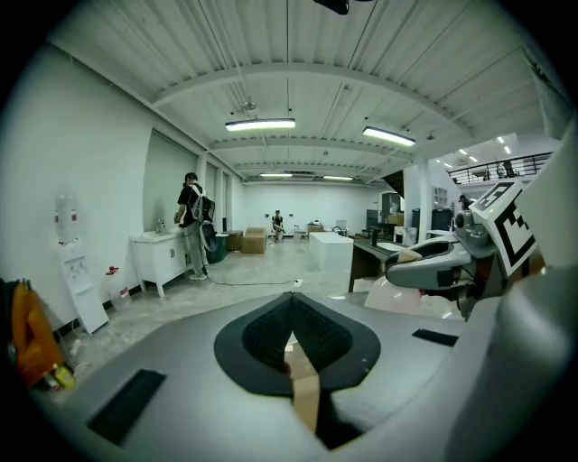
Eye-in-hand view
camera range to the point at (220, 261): 295 cm
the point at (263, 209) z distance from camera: 529 cm
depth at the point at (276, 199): 521 cm
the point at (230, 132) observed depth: 259 cm
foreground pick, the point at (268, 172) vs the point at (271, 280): the point at (271, 280)
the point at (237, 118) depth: 213 cm
